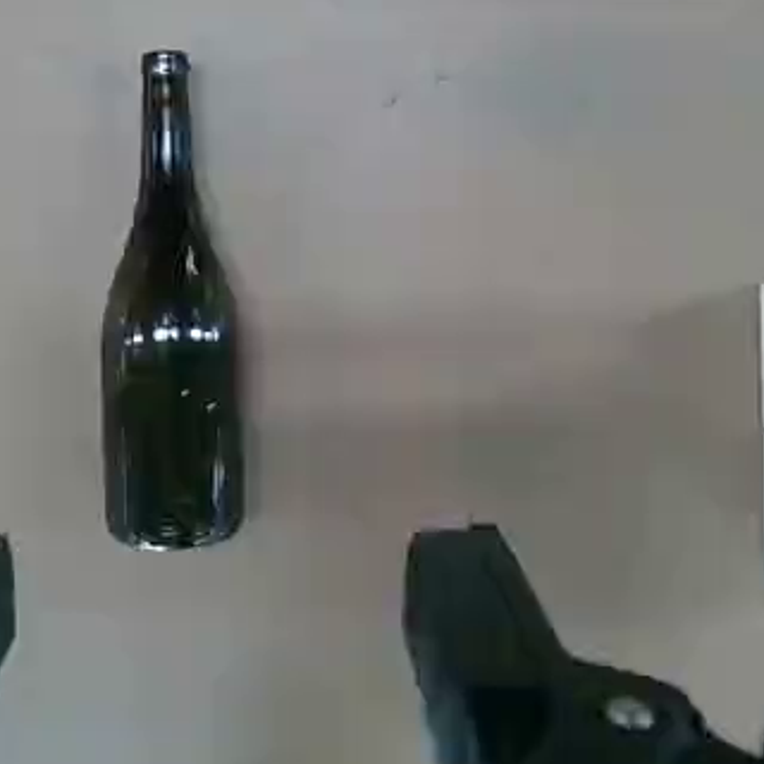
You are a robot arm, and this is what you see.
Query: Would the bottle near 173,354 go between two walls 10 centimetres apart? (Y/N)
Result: Y
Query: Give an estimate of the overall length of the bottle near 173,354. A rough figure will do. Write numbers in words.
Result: thirty centimetres
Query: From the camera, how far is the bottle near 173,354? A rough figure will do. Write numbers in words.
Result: fifty-four centimetres
